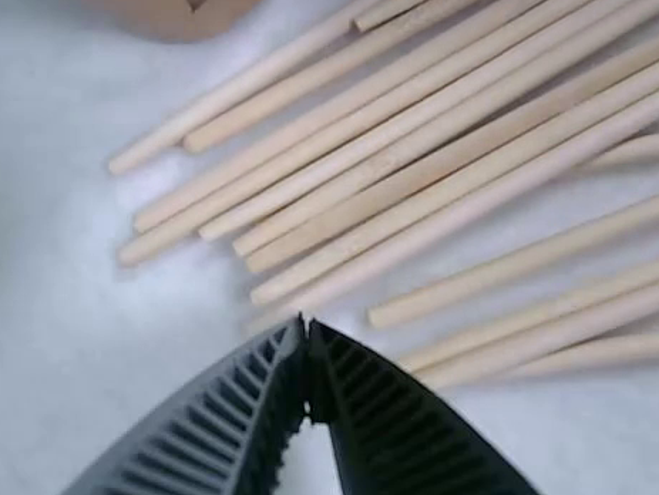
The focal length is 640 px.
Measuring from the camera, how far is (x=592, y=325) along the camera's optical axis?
0.439 ft

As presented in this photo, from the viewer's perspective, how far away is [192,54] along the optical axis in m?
0.15

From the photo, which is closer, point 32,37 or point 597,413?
point 597,413

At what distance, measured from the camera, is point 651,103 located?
13.5 centimetres

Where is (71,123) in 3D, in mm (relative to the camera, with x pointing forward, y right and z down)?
(155, -62, -30)

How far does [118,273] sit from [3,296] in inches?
1.10

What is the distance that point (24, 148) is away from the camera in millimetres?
156

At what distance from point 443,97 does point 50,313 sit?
0.335ft

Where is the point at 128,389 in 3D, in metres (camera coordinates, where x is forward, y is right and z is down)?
(0.146, -0.045, 0.031)

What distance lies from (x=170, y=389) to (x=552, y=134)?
101mm

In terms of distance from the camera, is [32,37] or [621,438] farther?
[32,37]

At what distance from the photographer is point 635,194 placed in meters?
0.14

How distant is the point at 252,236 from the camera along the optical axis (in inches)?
5.59

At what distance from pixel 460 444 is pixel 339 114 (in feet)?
0.26

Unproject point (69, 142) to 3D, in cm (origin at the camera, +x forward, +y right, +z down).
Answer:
(15.5, -6.2, -2.5)

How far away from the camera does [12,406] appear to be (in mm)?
150

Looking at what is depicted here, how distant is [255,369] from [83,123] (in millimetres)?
79

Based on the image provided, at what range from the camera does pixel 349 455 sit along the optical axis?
0.10 metres

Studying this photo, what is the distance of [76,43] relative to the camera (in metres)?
0.16
